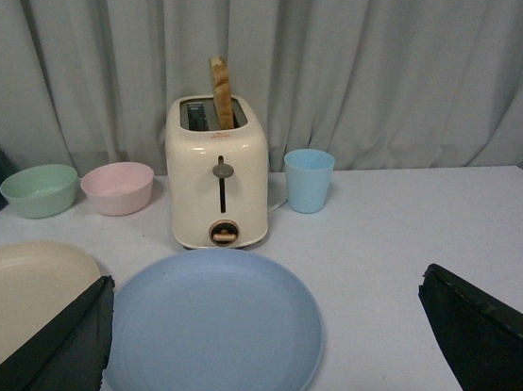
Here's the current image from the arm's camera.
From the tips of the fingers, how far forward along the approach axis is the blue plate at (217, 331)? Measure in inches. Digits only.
7.6

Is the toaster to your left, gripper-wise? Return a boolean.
true

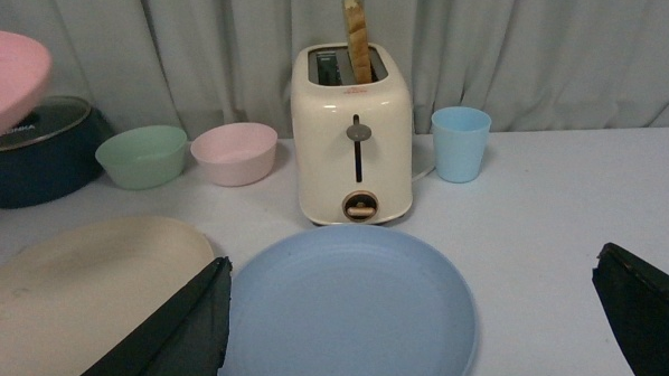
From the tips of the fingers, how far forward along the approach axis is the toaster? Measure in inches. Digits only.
12.4

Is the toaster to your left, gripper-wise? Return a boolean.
true

